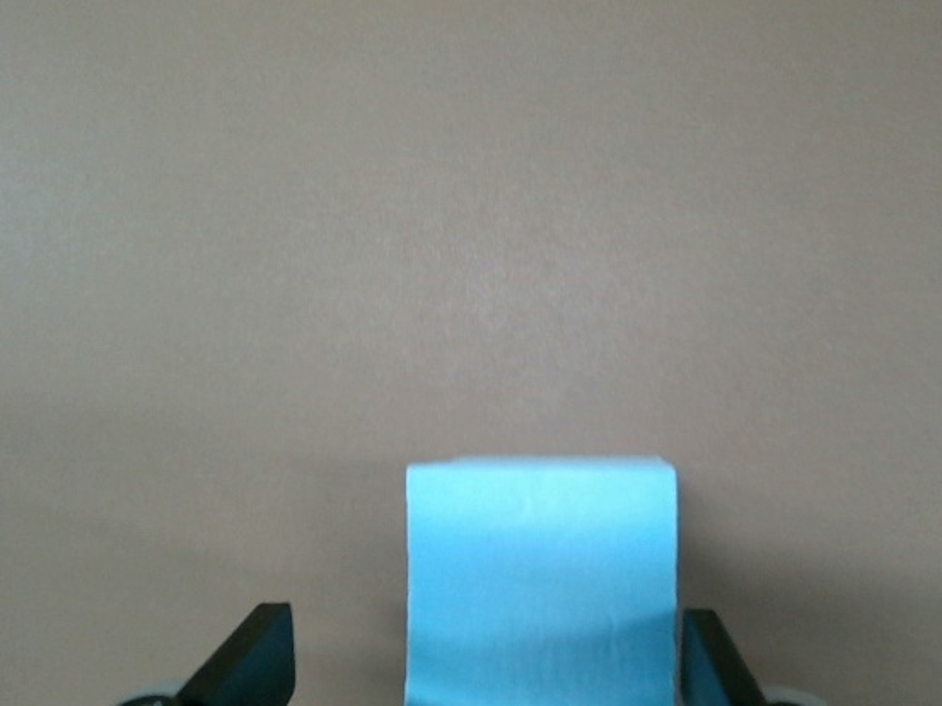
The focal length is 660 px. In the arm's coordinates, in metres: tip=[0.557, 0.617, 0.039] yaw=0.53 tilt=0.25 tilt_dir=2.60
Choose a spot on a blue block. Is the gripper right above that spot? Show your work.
Blue block: at (541, 592)
Going straight down, the gripper lands at: (493, 621)
Gap right in the image ~ 0.014 m
Gap up in the image ~ 0.010 m
Image right, in the arm's axes = (cos(yaw), sin(yaw)) = (cos(0.53), sin(0.53)) = (0.863, 0.506)
Image up, in the arm's axes = (-sin(yaw), cos(yaw)) = (-0.506, 0.863)
Move = gap right * image right + gap up * image up = 0.014 * (0.863, 0.506) + 0.010 * (-0.506, 0.863) = (0.007, 0.016) m
Target = tip + move = (0.557, 0.617) + (0.007, 0.016) = (0.564, 0.633) m
Distance to move = sqrt(0.007**2 + 0.016**2) = 0.017 m
Lined up (within 0.02 m)? 0.017 < 0.02, so yes
